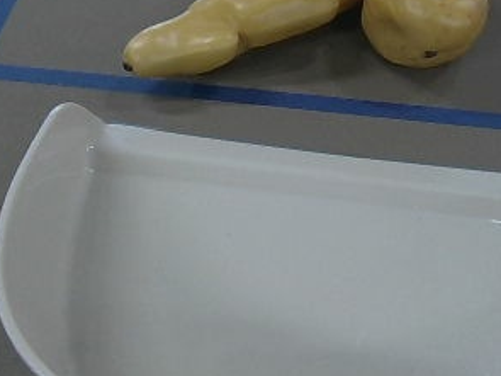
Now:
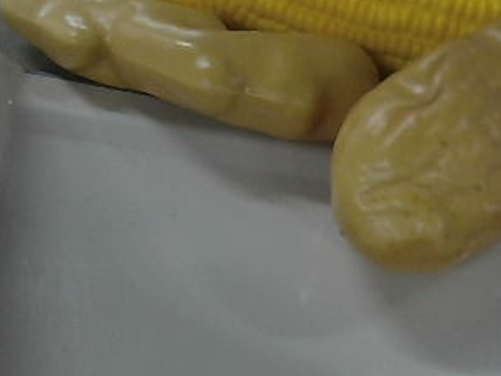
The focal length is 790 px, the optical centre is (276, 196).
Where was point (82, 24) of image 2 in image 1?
moved
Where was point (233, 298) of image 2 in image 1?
[271, 294]
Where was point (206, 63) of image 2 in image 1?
moved
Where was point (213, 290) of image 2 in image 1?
[253, 289]
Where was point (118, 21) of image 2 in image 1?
moved
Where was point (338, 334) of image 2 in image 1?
[361, 313]
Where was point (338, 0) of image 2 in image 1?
moved
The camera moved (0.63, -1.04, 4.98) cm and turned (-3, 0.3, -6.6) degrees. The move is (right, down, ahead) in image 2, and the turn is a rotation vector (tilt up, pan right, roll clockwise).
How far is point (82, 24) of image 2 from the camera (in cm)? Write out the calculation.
Match in image 1: it moved, so can't triangulate
Depth: about 25.1 cm
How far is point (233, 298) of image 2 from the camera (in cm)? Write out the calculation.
Match in image 1: (271, 294)
Lens distortion: small
Without the rotation = (271, 294) rotated by (3, -0.3, 6.6) degrees = (258, 251)
Shift in y = 251 - 298 = -47 px
Pixels from centre = 251 - 196 = 55 px
Depth = (focal length * move down - pixels from centre * move ahead) / shift = (790 * (-1.04) - 55 * 4.98) / (-47) = (-821.6 - 273.9) / (-47) = -1095.5 / (-47) = 23.3 cm
